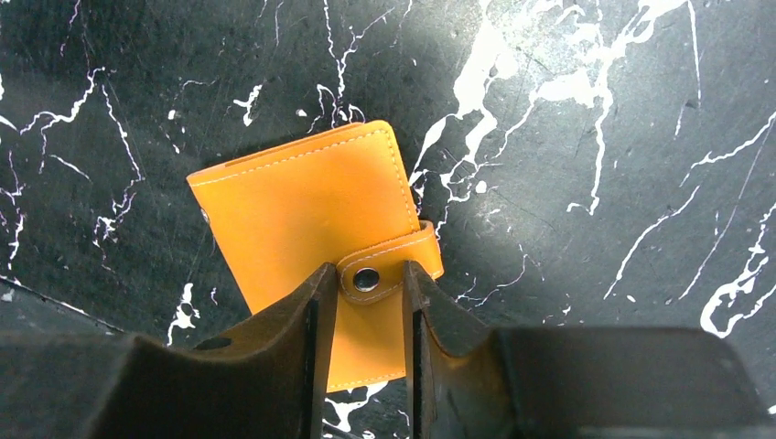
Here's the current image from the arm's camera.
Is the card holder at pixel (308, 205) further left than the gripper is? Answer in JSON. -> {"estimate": true}
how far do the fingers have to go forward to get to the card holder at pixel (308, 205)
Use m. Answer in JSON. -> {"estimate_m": 0.013}
